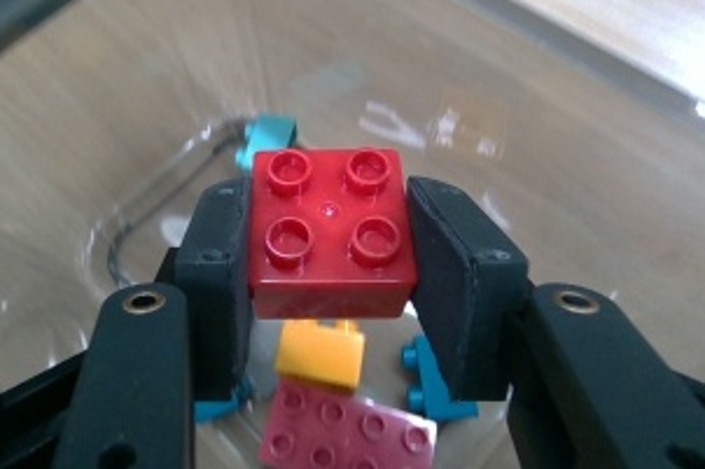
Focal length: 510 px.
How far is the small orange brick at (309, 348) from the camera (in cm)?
18.8
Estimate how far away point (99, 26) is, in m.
0.203
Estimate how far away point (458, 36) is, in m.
0.151
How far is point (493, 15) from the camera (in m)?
0.138
